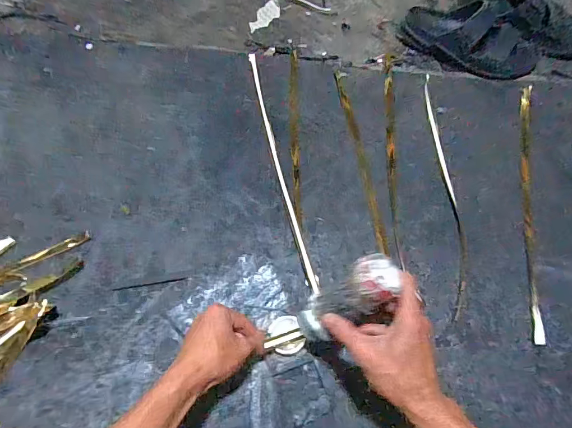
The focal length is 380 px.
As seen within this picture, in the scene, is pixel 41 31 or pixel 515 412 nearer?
pixel 515 412

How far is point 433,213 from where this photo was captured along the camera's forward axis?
624 millimetres

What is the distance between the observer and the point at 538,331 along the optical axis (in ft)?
1.767

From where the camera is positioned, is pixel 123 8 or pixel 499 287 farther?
pixel 123 8

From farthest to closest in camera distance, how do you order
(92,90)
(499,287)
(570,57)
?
(570,57)
(92,90)
(499,287)

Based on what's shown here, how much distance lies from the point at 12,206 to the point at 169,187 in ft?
0.737

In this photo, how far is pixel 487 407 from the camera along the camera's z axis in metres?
0.515

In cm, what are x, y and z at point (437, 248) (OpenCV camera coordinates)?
(23.7, 5.4, 59.9)

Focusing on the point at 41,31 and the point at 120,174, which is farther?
the point at 41,31

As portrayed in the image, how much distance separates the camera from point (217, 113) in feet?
2.185

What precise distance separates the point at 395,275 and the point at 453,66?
21.23 inches

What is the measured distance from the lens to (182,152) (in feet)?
2.094

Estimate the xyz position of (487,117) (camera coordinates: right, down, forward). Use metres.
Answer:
(0.352, -0.169, 0.672)

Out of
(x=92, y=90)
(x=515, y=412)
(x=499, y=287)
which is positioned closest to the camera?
(x=515, y=412)

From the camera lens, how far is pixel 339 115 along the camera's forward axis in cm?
69.7

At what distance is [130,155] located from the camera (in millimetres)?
623

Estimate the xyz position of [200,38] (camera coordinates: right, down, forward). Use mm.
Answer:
(-166, -340, 744)

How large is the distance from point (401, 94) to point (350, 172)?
0.189 m

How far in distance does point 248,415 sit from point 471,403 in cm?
29.9

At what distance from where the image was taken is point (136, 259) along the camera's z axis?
1.864 ft

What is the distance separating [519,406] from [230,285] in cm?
42.1

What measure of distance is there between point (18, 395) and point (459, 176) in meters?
0.696

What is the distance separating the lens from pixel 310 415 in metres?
0.506
